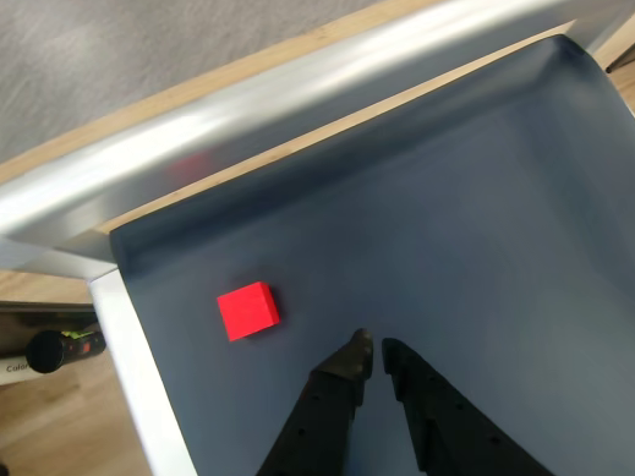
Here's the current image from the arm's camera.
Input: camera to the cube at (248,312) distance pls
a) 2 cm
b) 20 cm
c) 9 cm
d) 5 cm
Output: b
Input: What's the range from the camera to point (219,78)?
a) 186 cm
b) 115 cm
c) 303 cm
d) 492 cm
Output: b
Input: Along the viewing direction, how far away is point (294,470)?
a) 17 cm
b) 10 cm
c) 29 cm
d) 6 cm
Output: d
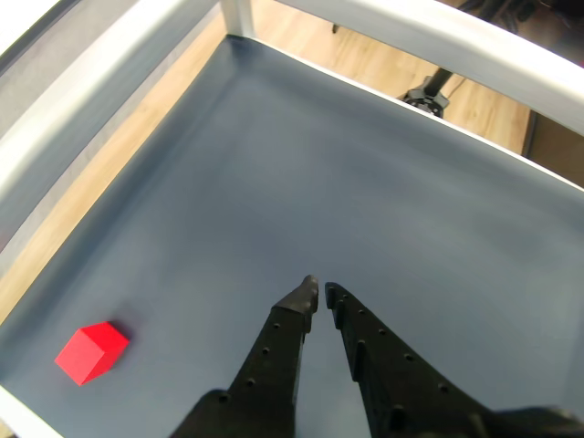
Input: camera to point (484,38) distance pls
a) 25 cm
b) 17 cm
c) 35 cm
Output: b
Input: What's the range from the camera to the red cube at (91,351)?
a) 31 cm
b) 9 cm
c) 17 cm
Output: c
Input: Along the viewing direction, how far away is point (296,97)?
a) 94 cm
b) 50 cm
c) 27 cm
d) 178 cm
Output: c
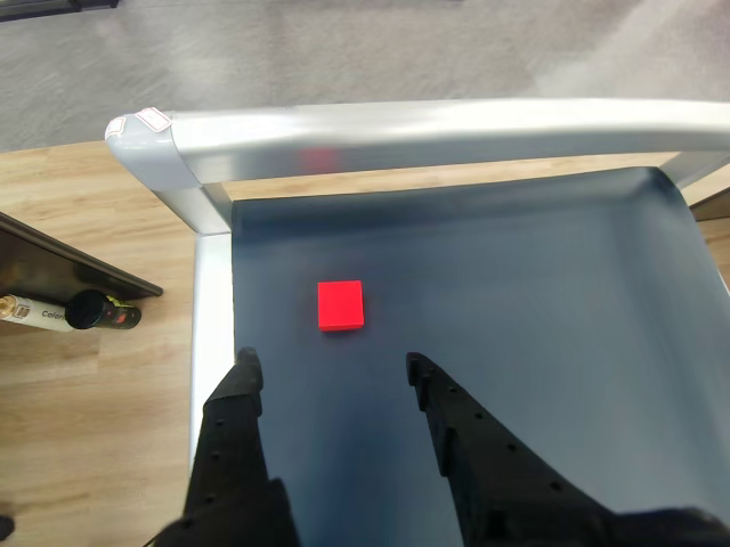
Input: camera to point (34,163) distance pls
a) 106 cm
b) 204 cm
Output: a
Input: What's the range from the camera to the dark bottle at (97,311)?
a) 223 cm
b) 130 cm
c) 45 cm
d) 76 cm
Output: d
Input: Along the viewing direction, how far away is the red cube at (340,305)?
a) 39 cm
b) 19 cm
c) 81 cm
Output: b
